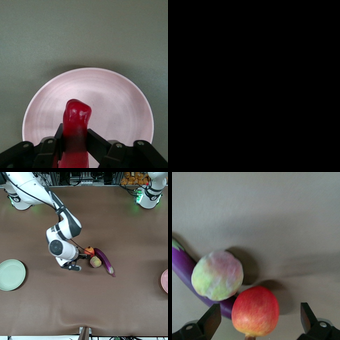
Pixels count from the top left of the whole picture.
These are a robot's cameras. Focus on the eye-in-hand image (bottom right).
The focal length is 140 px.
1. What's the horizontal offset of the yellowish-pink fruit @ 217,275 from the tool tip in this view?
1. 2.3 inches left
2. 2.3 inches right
1. 2.3 inches left
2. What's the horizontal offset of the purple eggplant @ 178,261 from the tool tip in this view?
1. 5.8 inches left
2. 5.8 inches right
1. 5.8 inches left
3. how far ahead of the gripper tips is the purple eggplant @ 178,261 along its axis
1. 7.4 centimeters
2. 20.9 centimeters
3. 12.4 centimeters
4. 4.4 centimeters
1. 7.4 centimeters
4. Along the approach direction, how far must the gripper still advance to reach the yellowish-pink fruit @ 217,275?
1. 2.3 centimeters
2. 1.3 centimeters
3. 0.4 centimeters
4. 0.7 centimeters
1. 2.3 centimeters
